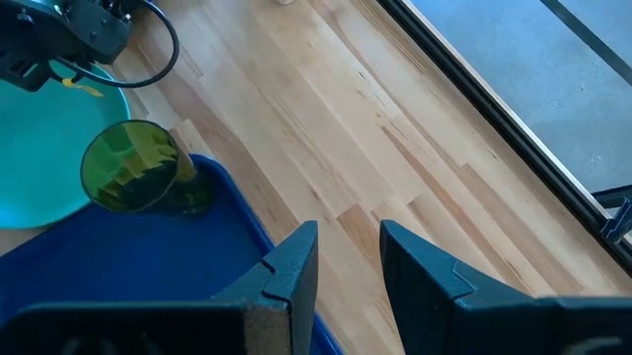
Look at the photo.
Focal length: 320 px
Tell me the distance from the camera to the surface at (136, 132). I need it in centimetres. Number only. 31.0
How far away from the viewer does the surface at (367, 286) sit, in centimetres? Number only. 42.8
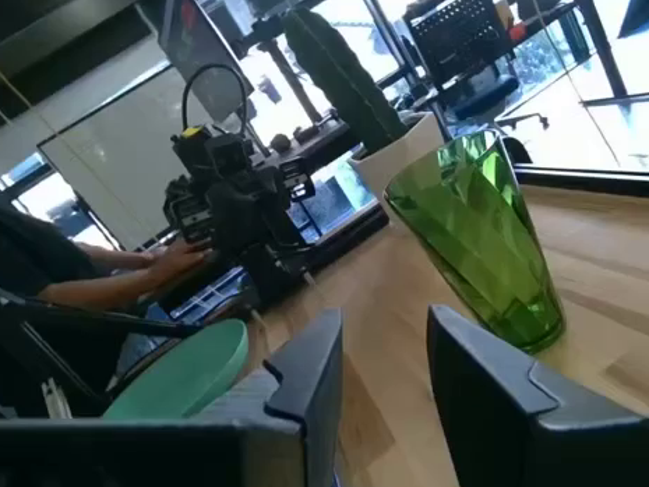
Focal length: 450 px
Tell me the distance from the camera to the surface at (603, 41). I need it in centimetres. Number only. 310.0
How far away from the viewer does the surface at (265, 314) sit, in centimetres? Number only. 74.5
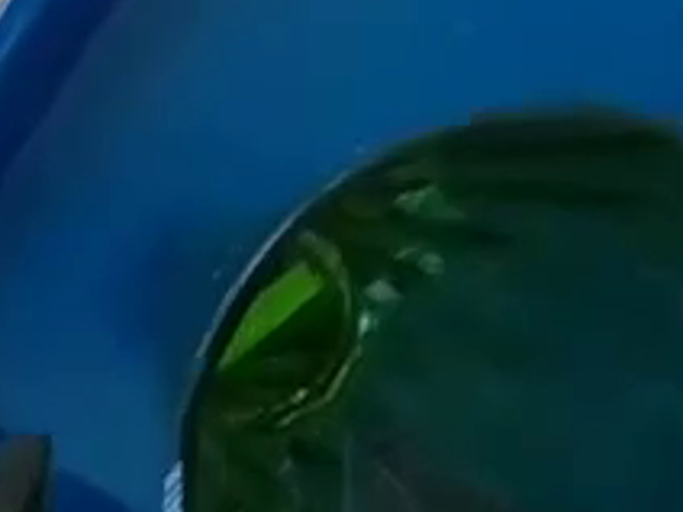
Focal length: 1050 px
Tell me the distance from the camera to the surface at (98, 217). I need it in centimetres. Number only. 26.9
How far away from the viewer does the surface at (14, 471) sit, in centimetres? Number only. 8.9
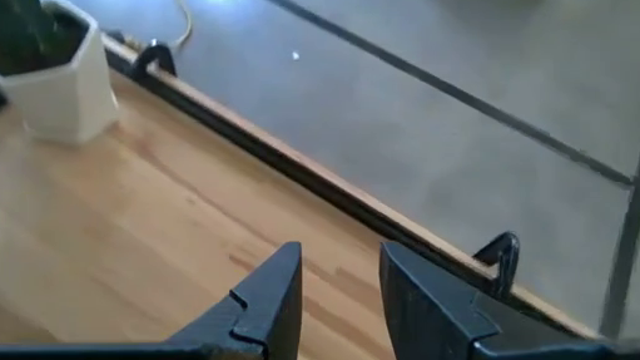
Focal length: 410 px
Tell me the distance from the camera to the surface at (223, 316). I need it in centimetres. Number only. 6.5
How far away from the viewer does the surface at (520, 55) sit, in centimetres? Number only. 219.6
